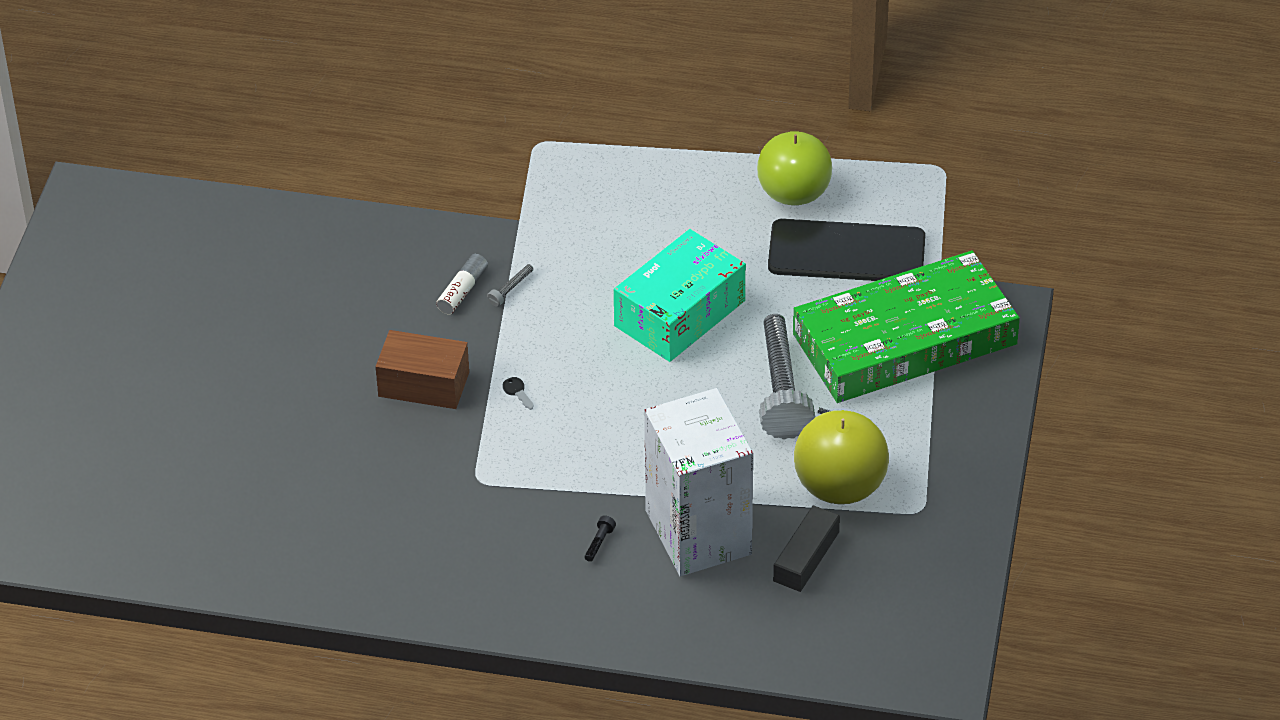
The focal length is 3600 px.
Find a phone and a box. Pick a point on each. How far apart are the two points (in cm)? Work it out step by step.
Phone: at (844, 249), depth ≈ 329.1 cm
Box: at (905, 326), depth ≈ 318.5 cm
Gap across the image ≈ 8.6 cm
Depth gap = 329.1 − 318.5 = 10.6 cm
Distance = √(gap across the image² + depth gap²) = √(8.6² + 10.6²) = 13.6 cm
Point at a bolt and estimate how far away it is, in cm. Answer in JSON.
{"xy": [784, 400], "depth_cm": 311.0}
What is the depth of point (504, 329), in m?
3.237
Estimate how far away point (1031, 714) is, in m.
4.113
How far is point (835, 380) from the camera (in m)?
3.154
